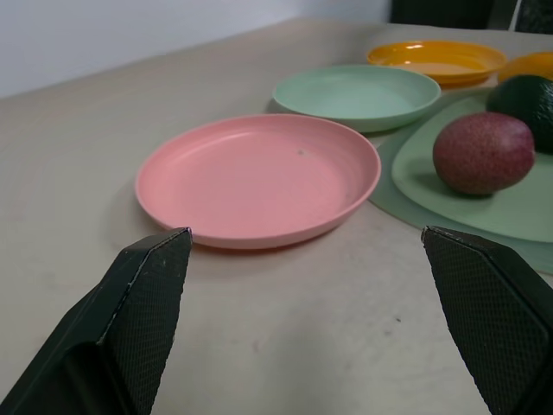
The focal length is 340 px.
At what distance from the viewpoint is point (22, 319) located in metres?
0.192

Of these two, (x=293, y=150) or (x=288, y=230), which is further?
(x=293, y=150)

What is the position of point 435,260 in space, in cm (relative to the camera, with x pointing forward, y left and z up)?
(9.6, -4.5, -1.4)

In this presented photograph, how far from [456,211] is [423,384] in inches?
5.05

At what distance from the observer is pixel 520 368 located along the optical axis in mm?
62

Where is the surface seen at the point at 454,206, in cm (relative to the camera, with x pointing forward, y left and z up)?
(23.7, -12.4, 0.3)

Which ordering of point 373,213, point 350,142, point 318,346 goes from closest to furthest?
point 318,346 < point 373,213 < point 350,142

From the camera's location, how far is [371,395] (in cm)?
14.6

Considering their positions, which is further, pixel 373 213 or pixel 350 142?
pixel 350 142

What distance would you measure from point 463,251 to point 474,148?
0.568 ft

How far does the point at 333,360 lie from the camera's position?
160mm

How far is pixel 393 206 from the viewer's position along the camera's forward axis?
9.68 inches

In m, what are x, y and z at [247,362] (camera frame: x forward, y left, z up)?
(0.161, 0.014, -0.073)

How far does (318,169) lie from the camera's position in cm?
29.1

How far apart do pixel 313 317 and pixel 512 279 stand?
12.4cm

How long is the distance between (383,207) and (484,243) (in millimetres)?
170

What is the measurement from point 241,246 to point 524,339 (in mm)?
163

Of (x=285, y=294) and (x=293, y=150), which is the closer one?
(x=285, y=294)

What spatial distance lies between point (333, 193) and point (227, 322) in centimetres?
12.9

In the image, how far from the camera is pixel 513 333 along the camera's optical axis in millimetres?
64

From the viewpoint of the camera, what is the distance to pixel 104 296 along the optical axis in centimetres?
6.5

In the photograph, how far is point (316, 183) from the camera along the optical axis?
0.905 feet

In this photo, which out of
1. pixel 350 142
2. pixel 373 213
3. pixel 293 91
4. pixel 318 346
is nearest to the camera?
pixel 318 346
